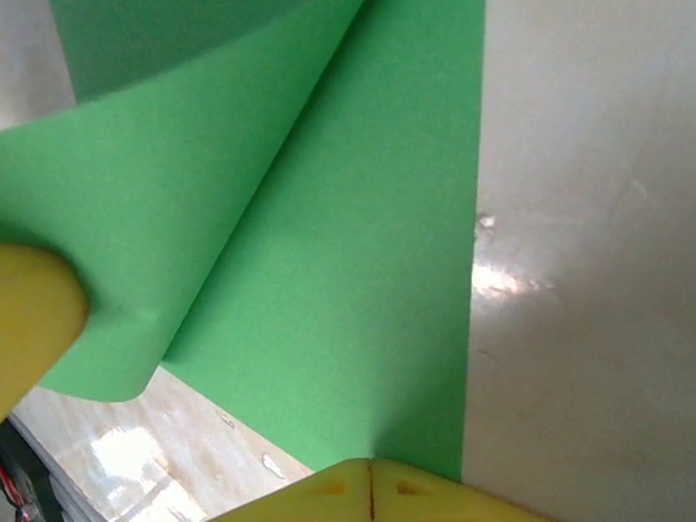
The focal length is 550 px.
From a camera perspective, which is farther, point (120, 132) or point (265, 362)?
point (265, 362)

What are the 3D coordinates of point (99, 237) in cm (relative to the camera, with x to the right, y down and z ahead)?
(-3.4, -0.3, 7.7)

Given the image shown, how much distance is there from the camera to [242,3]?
0.079m

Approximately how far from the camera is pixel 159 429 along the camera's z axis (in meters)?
0.162

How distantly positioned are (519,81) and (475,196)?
1.3cm

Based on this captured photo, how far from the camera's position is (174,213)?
76 mm

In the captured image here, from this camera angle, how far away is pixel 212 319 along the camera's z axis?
0.378ft

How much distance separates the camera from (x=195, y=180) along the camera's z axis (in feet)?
0.239

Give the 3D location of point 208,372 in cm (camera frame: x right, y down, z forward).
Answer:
(-3.2, 2.5, 12.5)

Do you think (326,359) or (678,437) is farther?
(326,359)

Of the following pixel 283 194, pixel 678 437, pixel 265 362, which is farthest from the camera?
pixel 265 362

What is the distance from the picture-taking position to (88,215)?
7.3 centimetres

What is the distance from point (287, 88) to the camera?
0.221 ft

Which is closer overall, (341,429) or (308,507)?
(308,507)

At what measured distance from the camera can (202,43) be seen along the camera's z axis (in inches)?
3.47

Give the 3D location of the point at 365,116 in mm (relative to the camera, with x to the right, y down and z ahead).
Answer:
(2, -18, 69)

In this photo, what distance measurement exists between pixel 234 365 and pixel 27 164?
0.061 meters

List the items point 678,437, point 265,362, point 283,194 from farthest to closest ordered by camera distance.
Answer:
point 265,362 > point 283,194 > point 678,437

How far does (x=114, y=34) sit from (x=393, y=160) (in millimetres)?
69

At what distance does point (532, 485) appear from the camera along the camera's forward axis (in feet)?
0.228

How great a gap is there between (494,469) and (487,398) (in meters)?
0.011

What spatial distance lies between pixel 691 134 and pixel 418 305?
38mm
